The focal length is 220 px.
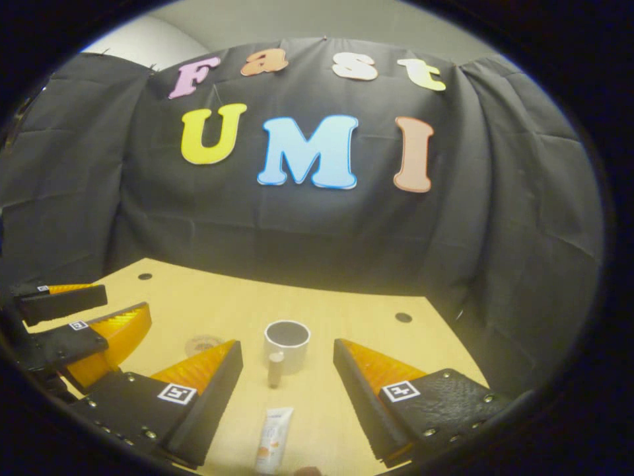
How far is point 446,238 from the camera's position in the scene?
706 millimetres

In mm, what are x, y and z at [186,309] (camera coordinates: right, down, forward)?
(-310, 190, 429)

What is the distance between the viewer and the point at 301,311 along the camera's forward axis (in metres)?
0.523

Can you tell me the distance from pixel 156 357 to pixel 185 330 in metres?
0.106

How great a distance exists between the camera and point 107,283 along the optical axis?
0.417 m

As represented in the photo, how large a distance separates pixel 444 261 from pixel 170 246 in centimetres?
114.0

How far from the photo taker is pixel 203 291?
53.6cm

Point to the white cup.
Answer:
(287, 345)

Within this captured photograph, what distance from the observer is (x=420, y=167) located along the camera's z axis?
665 mm

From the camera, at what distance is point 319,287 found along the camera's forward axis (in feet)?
2.517

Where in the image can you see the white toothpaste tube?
[275, 436]

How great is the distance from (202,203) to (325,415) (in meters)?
0.857

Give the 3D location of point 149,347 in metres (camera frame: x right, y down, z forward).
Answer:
(-0.307, 0.228, 0.264)

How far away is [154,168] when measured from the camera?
2.506ft

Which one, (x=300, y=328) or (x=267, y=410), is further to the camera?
(x=300, y=328)

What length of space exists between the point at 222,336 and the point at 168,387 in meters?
0.369

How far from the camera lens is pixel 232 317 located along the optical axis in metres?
0.442

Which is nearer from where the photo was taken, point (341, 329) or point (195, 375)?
point (195, 375)
